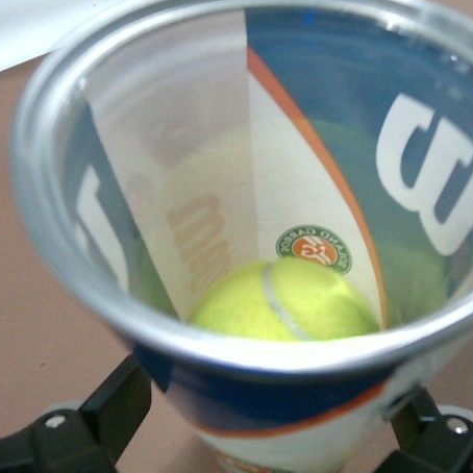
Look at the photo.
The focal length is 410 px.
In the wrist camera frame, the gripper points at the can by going up.
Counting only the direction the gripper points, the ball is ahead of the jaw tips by 0.9 in.
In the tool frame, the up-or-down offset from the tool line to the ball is 1.0 in up.
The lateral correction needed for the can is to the right.
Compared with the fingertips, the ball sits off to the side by 0.3 in right.
